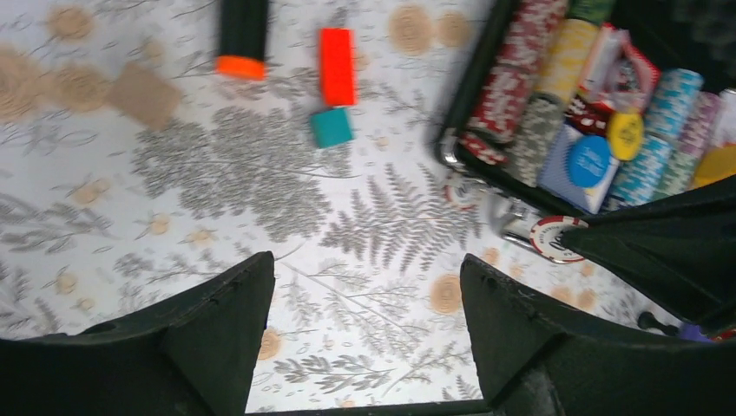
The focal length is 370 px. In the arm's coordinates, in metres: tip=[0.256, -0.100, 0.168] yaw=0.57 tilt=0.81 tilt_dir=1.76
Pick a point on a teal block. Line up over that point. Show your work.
Teal block: at (331, 125)
Going straight down, the gripper lands at: (294, 209)
Error right in the image ≈ 0.024 m
Error up in the image ≈ 0.063 m
Image right, in the arm's axes = (cos(yaw), sin(yaw)) = (cos(0.57), sin(0.57)) = (0.842, 0.540)
Image up, in the arm's axes = (-sin(yaw), cos(yaw)) = (-0.540, 0.842)
Move = error right × image right + error up × image up = 0.024 × (0.842, 0.540) + 0.063 × (-0.540, 0.842) = (-0.014, 0.066) m
New position = tip + move = (0.256, -0.100) + (-0.014, 0.066) = (0.242, -0.034) m
Length of the move = √((-0.014)² + 0.066²) = 0.067 m
Lined up before moving (within 0.02 m)? 0.067 ≥ 0.02, so no
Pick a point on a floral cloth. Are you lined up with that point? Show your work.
Floral cloth: at (139, 207)
Going straight down, the gripper lands at: (294, 209)
Error right in the image ≈ -0.108 m
Error up in the image ≈ 0.006 m
Image right, in the arm's axes = (cos(yaw), sin(yaw)) = (cos(0.57), sin(0.57)) = (0.842, 0.540)
Image up, in the arm's axes = (-sin(yaw), cos(yaw)) = (-0.540, 0.842)
Move = error right × image right + error up × image up = -0.108 × (0.842, 0.540) + 0.006 × (-0.540, 0.842) = (-0.094, -0.053) m
New position = tip + move = (0.256, -0.100) + (-0.094, -0.053) = (0.162, -0.153) m
Length of the move = √((-0.094)² + (-0.053)²) = 0.108 m
Lined up (within 0.02 m)? 0.108 ≥ 0.02, so no
